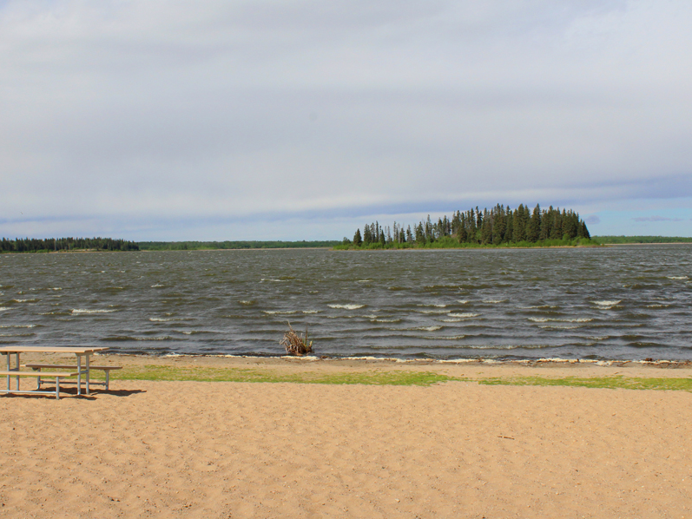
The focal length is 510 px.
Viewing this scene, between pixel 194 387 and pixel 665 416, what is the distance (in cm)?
1057

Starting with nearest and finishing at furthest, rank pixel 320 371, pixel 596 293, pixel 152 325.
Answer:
pixel 320 371 → pixel 152 325 → pixel 596 293

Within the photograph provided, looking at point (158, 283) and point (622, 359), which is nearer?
point (622, 359)

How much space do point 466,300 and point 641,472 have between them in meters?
28.1

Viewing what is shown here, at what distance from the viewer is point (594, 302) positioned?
34.0 metres

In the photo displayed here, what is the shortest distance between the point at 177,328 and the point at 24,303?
18811 mm

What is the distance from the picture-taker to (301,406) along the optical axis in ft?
36.0

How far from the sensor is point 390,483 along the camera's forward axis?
22.9 feet

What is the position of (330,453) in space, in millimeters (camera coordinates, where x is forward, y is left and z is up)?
(8100, 249, -3083)

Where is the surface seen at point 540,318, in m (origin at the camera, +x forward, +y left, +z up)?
(27.79, -10.58, -3.20)

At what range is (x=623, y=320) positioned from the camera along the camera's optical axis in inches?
1052

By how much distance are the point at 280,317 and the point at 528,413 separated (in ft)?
66.2

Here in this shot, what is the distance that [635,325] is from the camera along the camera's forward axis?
25.5m

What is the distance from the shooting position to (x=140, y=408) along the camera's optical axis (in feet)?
34.8

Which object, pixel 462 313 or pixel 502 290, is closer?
pixel 462 313

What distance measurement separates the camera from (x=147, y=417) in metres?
9.86

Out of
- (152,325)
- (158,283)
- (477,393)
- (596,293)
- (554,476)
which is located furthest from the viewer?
(158,283)

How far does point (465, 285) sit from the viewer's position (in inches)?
1772

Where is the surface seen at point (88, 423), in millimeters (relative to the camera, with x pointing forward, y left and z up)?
(9299, 4685, -3003)

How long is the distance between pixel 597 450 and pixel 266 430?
5651 millimetres

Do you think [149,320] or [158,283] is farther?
[158,283]

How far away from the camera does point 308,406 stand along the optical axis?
10982mm

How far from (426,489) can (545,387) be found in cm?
746
